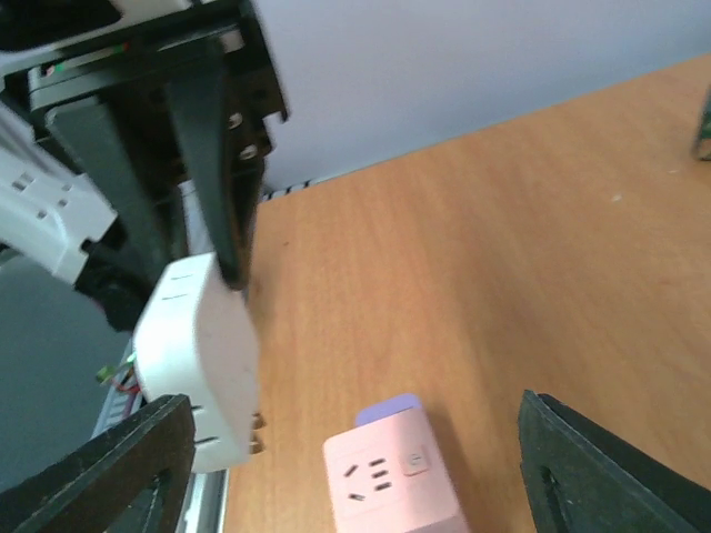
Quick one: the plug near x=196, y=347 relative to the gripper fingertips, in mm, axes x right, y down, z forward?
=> (-41, -12, 18)
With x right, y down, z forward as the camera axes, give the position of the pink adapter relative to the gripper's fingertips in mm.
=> (18, 73, 122)
